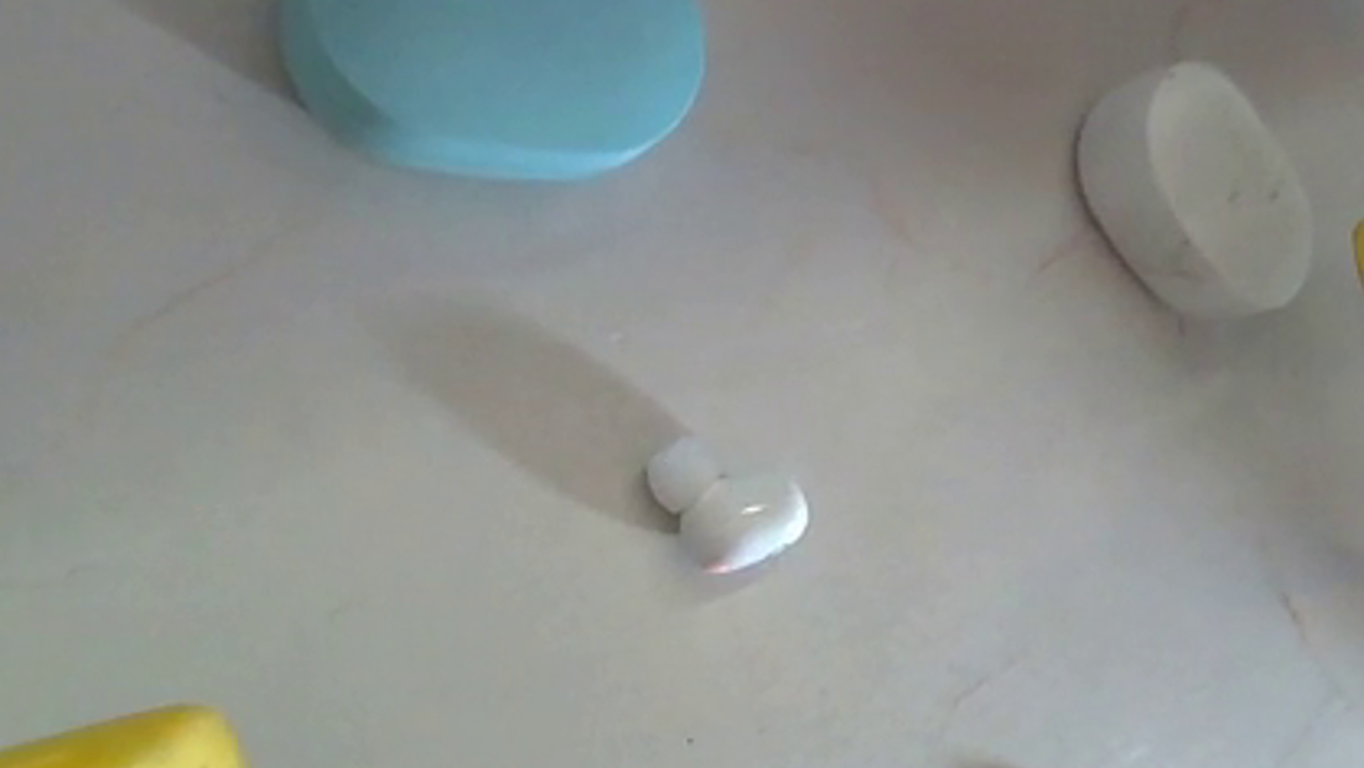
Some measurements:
Which side edge, left or right, could the white case at x=1196, y=187 reach only after the longer sideways trip?
=> Left.
If every pixel's y were replaced by height minus y, which side would the white case at x=1196, y=187 land on, right or left?
=> Right.
